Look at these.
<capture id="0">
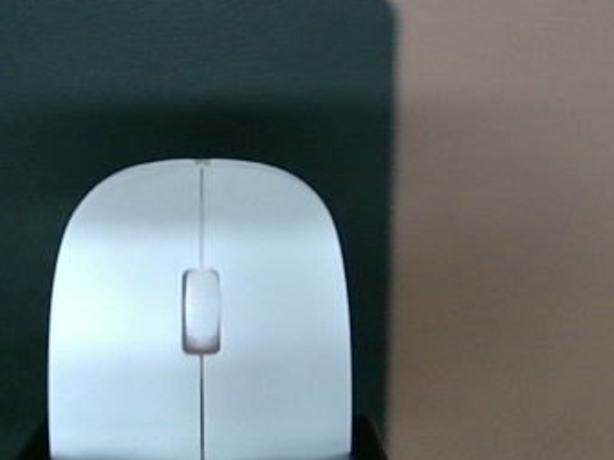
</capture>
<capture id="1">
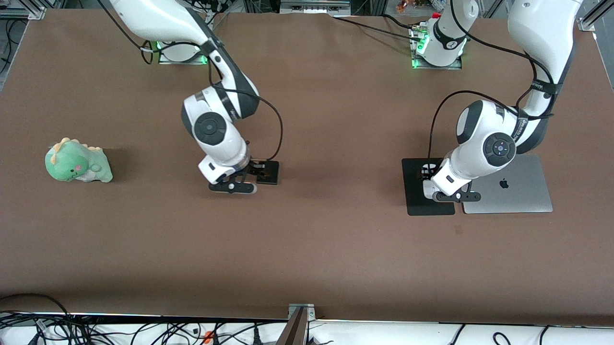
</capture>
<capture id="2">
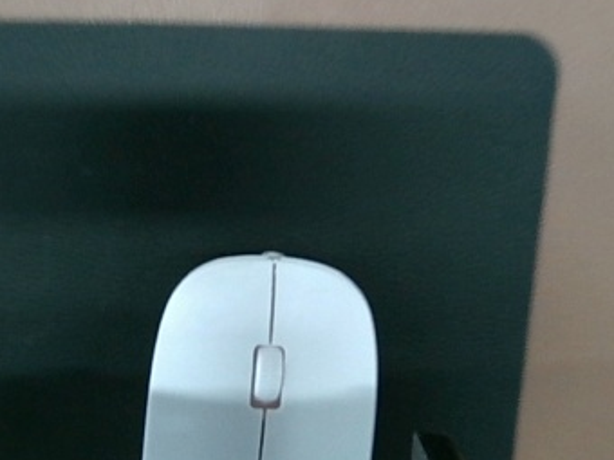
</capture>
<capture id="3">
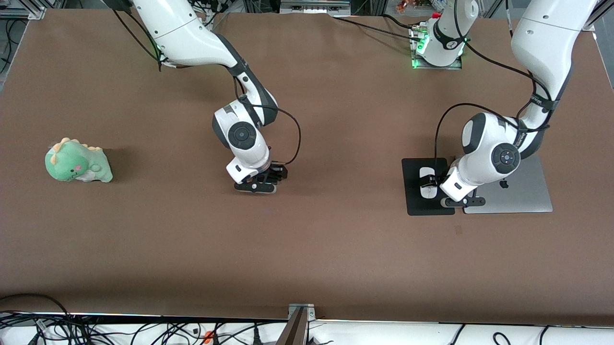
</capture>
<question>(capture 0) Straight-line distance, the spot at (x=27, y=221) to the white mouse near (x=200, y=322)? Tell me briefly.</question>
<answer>Approximately 11.5 centimeters.</answer>
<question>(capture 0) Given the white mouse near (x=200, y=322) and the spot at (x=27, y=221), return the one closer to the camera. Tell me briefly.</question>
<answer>It looks like the white mouse near (x=200, y=322) is nearer.</answer>
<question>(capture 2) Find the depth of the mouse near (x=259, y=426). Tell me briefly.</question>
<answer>Around 18.3 centimeters.</answer>
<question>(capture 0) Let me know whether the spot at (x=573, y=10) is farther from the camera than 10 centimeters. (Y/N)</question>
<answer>Y</answer>
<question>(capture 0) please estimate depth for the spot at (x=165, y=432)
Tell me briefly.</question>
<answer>About 13.4 centimeters.</answer>
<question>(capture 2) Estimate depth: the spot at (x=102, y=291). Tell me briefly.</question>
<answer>18.2 centimeters or so.</answer>
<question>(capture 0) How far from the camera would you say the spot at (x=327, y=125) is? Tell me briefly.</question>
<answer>The spot at (x=327, y=125) sits about 22.6 centimeters away.</answer>
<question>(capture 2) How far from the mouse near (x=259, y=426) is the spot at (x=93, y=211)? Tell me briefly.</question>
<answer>I get 7.0 centimeters.</answer>
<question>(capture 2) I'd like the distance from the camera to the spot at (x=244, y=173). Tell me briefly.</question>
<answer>It's roughly 18.0 centimeters from the lens.</answer>
